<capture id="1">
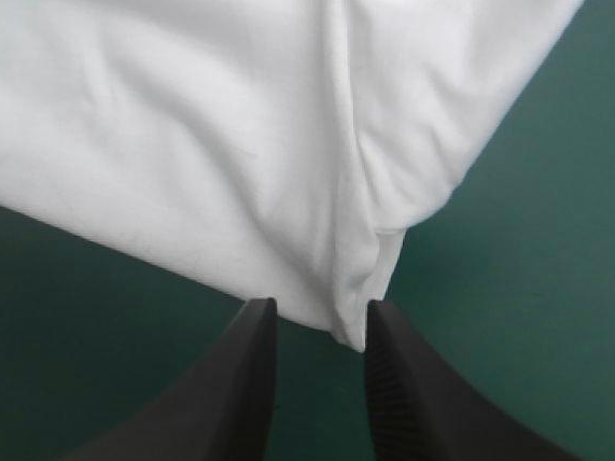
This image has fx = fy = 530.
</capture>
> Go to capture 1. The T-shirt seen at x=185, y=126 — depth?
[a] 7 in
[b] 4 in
[a] 7 in
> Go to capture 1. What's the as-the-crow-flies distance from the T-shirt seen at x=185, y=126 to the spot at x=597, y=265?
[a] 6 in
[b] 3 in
[a] 6 in
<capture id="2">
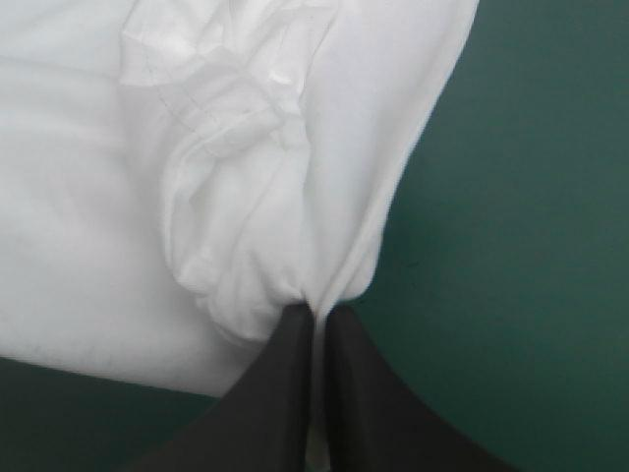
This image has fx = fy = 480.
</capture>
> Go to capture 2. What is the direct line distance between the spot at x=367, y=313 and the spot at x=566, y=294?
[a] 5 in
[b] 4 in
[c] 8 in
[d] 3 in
[b] 4 in
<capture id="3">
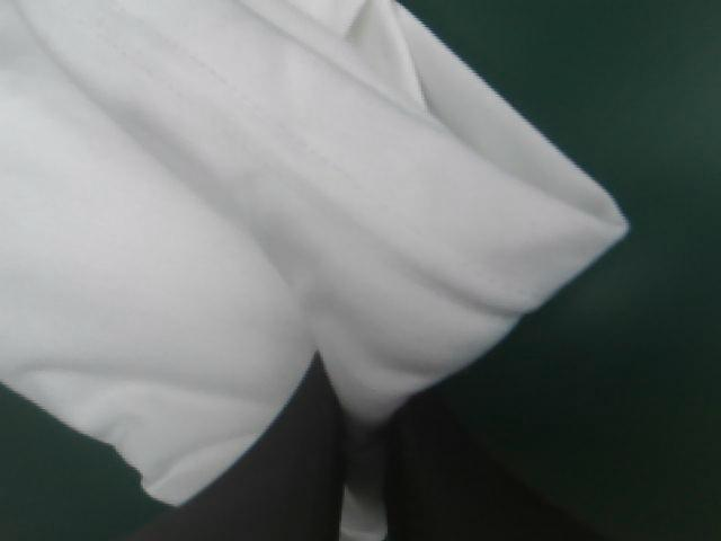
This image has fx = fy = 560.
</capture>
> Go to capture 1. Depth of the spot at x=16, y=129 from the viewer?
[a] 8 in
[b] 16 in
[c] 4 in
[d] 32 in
[a] 8 in
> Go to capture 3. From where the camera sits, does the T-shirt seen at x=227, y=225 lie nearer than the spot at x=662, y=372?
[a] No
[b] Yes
[a] No
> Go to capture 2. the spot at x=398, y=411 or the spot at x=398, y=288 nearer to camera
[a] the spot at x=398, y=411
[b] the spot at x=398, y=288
[a] the spot at x=398, y=411
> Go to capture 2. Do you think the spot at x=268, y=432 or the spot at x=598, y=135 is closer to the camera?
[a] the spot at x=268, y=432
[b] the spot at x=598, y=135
[a] the spot at x=268, y=432
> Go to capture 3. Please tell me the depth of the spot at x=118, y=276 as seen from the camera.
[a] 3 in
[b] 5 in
[b] 5 in
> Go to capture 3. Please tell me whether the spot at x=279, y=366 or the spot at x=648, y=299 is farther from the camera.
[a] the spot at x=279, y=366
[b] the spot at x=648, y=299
[a] the spot at x=279, y=366
